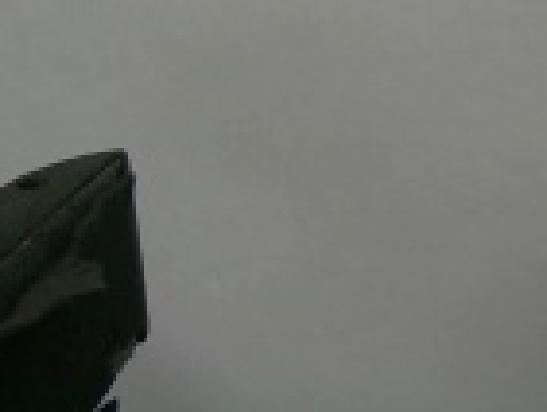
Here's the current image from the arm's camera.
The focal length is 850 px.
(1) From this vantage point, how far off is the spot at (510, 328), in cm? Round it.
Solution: About 15 cm.
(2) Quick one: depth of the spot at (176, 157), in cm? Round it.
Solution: The camera is 18 cm from the spot at (176, 157).
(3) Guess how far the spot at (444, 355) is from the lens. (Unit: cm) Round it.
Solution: 15 cm, roughly.
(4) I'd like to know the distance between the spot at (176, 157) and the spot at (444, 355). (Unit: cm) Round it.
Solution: roughly 7 cm
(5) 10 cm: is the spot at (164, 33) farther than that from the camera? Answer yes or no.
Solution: Yes.
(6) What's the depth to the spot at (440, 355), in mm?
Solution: The spot at (440, 355) sits about 155 mm away.
